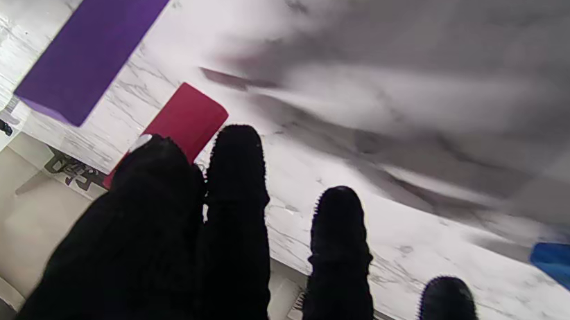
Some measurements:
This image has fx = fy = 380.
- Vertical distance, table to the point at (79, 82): 35 millimeters
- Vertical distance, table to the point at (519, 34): 0 millimeters
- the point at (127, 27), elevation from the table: 18 millimeters
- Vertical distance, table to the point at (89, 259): 63 millimeters
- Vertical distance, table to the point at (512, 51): 0 millimeters
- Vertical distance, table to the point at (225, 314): 64 millimeters
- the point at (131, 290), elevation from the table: 64 millimeters
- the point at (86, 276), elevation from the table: 65 millimeters
